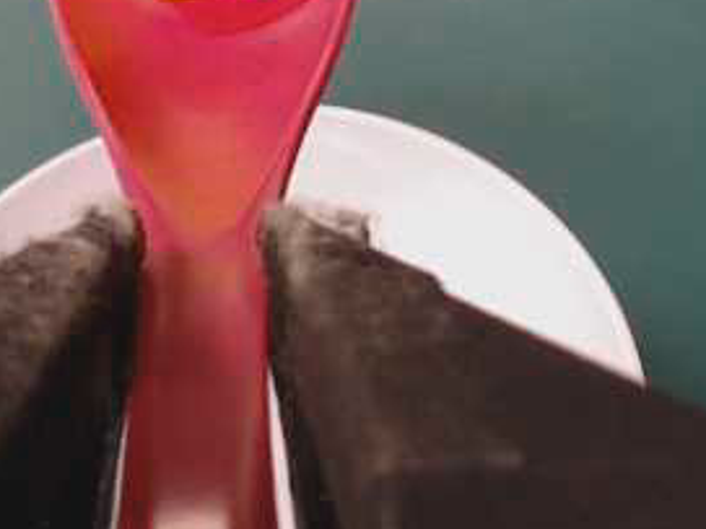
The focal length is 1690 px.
Of the spot at column 419, row 239 and the spot at column 676, row 117, the one sitting further away is the spot at column 676, row 117.
In terms of distance to the camera, between the spot at column 551, row 268 and the spot at column 577, row 24 the larger belongs to the spot at column 577, row 24.
From where the picture was taken, the spot at column 533, row 229 is about 0.366 m away.
